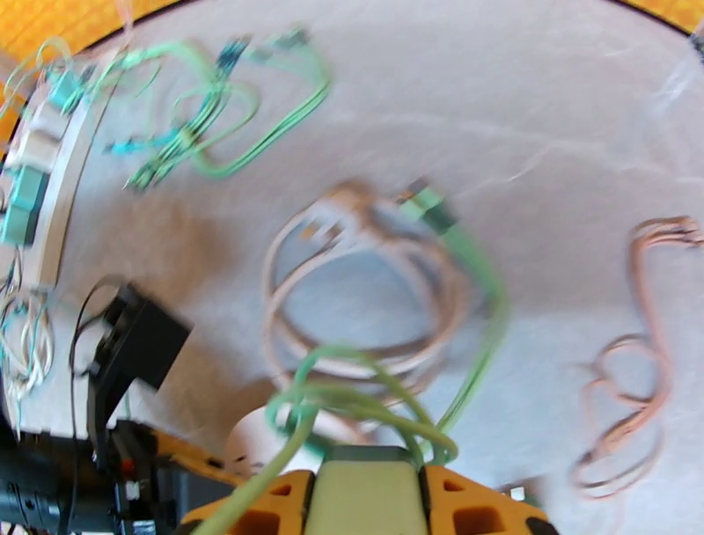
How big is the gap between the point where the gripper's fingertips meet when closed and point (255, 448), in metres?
0.152

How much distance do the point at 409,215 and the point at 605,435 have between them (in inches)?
8.45

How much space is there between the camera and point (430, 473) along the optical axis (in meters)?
0.082

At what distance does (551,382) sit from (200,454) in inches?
9.45

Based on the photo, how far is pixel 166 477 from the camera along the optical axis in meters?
0.147

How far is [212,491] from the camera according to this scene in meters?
0.161

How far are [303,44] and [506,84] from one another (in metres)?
0.184

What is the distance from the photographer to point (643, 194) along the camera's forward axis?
0.737ft

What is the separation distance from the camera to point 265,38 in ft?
0.948

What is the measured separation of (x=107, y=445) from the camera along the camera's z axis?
0.482 ft

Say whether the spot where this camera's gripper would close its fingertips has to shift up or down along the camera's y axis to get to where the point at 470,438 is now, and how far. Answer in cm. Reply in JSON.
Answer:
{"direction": "down", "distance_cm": 4.9}

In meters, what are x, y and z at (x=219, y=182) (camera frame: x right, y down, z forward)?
(-0.114, -0.083, 0.269)

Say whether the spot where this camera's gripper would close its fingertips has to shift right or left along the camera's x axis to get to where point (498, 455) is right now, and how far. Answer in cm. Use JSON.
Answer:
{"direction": "right", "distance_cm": 8.7}

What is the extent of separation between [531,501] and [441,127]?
0.918ft

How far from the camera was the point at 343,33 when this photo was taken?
27.7 cm

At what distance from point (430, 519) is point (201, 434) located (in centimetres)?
23.4

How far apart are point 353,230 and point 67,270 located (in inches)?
11.94

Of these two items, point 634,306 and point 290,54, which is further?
point 290,54

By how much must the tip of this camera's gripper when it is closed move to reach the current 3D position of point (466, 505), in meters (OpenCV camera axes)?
(0.020, -0.002, -0.022)

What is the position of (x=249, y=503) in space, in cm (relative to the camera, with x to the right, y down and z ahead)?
(-2.5, 4.7, 6.7)

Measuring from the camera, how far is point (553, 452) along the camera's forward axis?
0.211 m

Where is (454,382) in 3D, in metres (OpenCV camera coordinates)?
(0.058, 0.060, 0.228)

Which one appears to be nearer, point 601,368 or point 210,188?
point 601,368

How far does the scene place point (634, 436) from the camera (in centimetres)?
20.2
